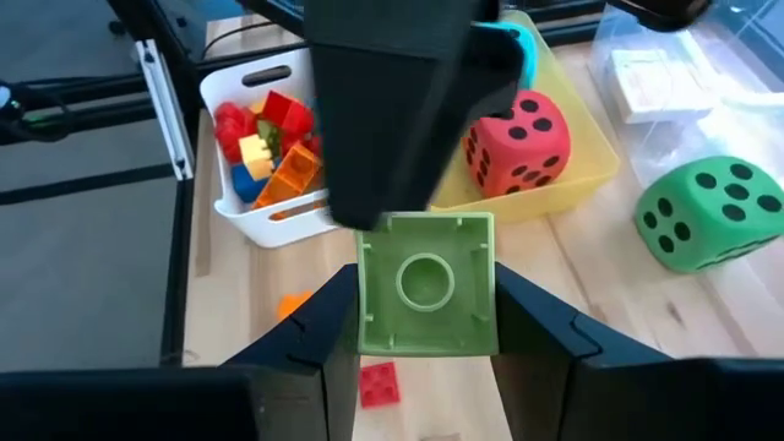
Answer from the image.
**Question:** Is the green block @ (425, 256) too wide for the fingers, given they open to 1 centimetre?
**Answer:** yep

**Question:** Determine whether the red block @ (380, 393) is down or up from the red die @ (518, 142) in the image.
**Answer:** down

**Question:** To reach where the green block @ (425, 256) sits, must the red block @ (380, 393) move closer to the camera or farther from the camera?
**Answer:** closer

